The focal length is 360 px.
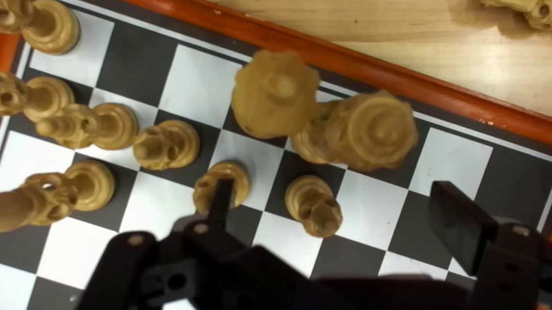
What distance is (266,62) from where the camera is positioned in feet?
0.331

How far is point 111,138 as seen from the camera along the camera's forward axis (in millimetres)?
195

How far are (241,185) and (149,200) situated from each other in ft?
0.192

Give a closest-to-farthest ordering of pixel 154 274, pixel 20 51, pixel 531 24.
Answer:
pixel 154 274, pixel 20 51, pixel 531 24

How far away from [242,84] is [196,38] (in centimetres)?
11.9

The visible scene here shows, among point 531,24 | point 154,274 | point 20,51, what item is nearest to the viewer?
point 154,274

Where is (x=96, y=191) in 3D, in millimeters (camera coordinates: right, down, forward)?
(-102, 21, 200)

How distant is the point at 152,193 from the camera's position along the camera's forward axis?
213 mm

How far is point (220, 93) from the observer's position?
211mm

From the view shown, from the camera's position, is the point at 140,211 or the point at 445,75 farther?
the point at 445,75

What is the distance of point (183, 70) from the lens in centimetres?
20.9

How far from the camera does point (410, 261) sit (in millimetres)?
221

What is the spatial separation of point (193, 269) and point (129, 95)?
136 mm

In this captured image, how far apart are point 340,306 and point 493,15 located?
23.8cm

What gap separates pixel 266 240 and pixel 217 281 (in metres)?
0.123

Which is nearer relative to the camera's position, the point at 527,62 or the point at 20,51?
the point at 20,51

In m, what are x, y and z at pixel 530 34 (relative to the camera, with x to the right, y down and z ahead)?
(0.166, -0.079, 0.235)

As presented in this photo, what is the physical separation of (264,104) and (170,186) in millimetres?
134

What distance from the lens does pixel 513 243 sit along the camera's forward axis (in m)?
0.109

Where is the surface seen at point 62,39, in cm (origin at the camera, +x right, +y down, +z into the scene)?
(-11.9, -6.4, 19.5)

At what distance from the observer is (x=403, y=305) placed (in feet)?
0.281

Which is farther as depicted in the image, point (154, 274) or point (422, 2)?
point (422, 2)

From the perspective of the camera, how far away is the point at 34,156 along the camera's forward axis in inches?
8.22
